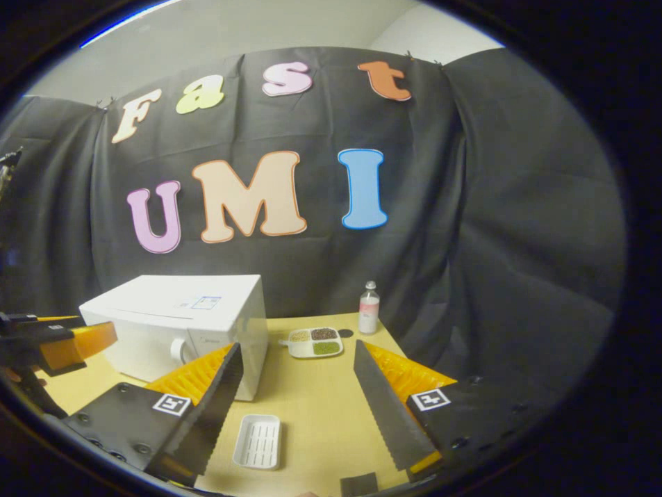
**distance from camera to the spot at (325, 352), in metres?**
around 0.564 metres

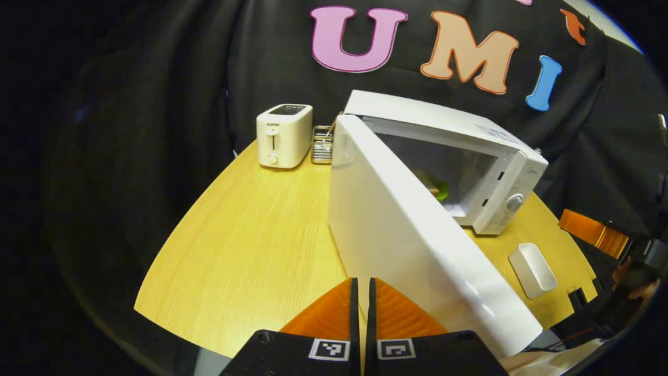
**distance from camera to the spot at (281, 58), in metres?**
around 0.625 metres

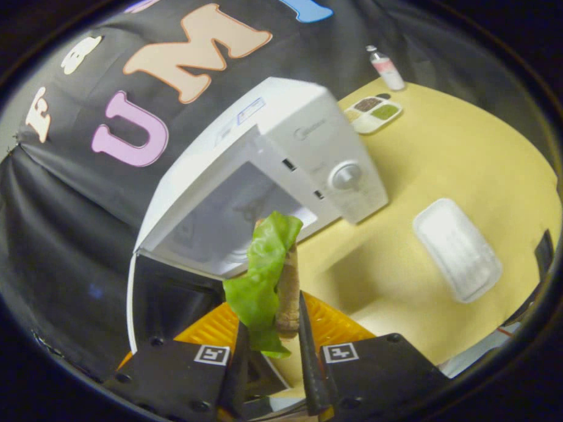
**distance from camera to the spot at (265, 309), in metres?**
around 0.100 metres

